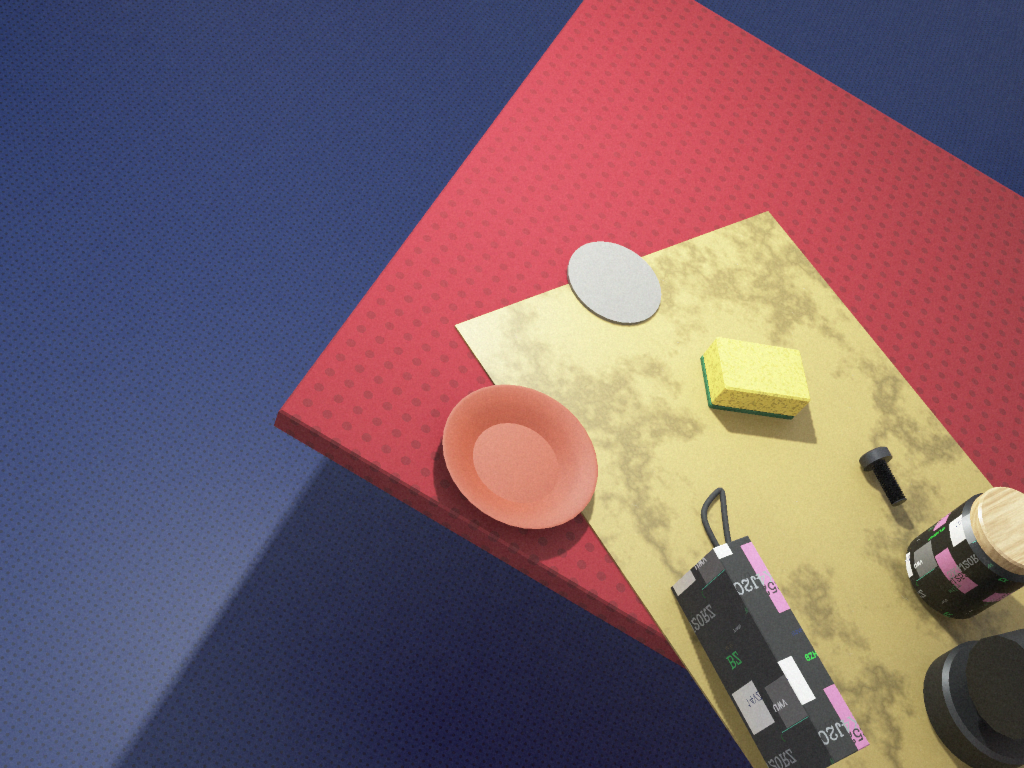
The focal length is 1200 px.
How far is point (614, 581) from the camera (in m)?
1.016
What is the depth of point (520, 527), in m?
0.990
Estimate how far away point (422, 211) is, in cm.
200.1
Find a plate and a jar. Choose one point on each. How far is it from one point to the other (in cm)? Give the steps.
Plate: at (520, 456), depth ≈ 104.6 cm
Jar: at (971, 555), depth ≈ 104.5 cm
Difference across the image ≈ 40.2 cm
Depth difference = 104.6 − 104.5 = 0.1 cm
Distance = √(difference across the image² + depth difference²) = √(40.2² + 0.1²) = 40.2 cm
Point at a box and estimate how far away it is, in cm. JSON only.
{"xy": [766, 660], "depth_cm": 93.8}
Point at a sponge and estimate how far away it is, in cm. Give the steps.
Pixel: (754, 379)
Edges: (702, 371), (807, 386)
Span in the image = √((807 − 702)² + (386 − 371)²) = 106 px
Real span ≈ 10.2 cm
Depth = focal length × real span ÷ span in the image = 1200 × 10.2 ÷ 106 = 115.5 cm
